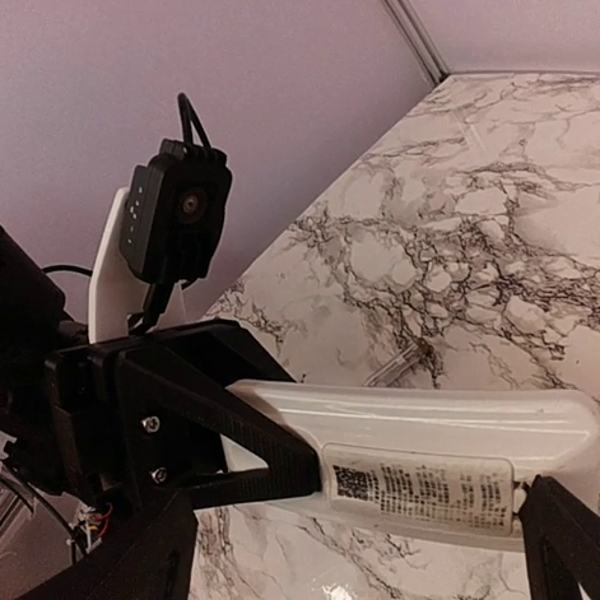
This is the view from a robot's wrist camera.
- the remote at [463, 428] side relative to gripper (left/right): right
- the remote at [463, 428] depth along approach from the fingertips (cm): 1.8
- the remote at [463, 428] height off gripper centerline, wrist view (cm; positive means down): -0.9
